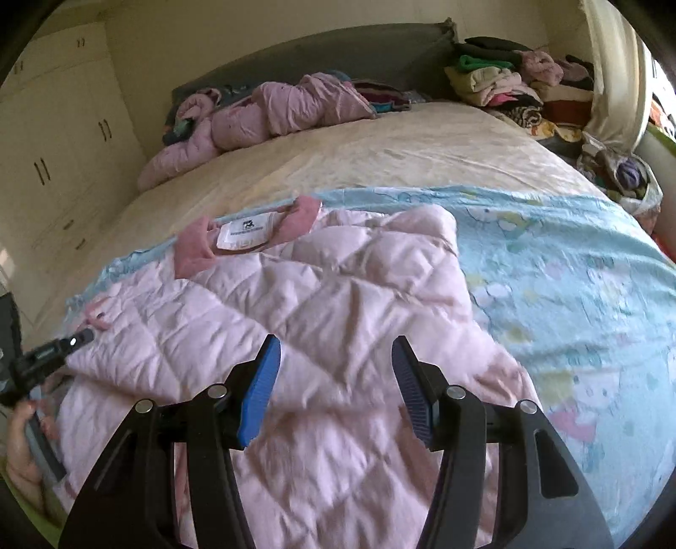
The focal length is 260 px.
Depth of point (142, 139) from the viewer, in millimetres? 1776 millimetres
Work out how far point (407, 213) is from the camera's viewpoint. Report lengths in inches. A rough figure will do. 10 inches
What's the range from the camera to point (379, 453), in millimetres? 134 millimetres
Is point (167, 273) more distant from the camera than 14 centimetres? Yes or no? yes
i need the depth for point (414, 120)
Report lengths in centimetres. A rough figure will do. 84 centimetres
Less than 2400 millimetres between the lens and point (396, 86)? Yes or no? yes
